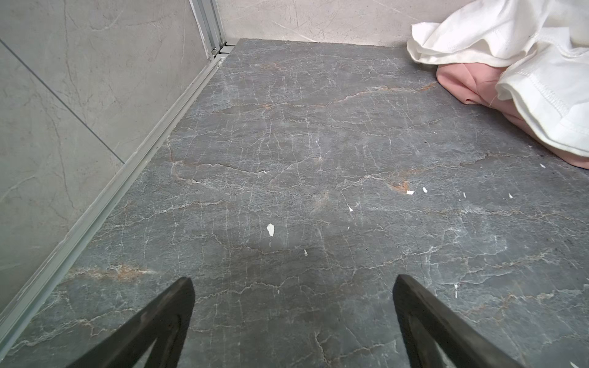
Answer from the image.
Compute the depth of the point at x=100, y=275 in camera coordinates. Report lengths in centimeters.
16.0 cm
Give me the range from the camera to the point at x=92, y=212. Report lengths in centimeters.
23.8 cm
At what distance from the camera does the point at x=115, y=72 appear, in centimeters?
25.0 cm
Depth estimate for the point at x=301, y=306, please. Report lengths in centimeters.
14.2 cm
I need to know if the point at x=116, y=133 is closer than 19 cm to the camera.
nope
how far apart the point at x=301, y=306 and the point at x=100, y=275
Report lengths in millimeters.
158 mm
